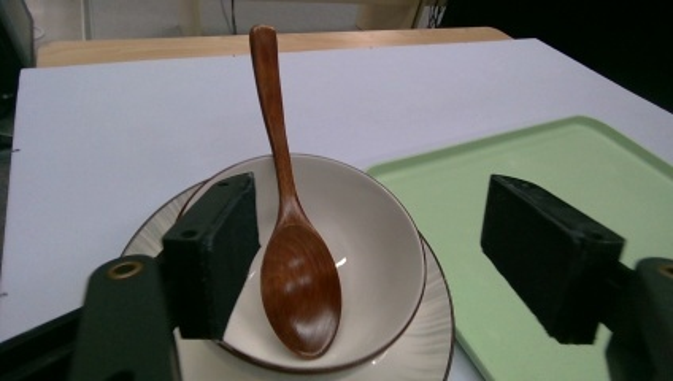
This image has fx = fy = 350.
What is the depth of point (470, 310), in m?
0.230
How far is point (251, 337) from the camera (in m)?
0.175
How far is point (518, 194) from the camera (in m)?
0.087
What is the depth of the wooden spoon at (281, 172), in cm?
18.5
